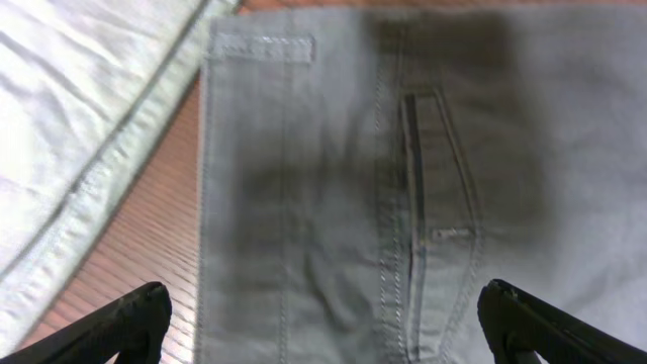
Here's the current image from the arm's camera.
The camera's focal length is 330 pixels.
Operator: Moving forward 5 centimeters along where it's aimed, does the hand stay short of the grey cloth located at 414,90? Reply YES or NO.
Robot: YES.
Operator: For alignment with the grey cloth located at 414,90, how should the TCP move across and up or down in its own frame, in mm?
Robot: 49 millimeters right, 38 millimeters up.
